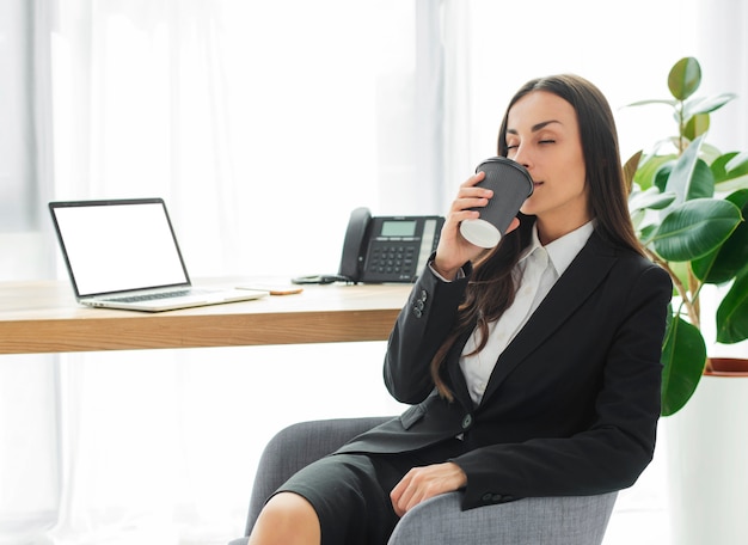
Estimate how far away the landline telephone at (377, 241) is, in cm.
212.9
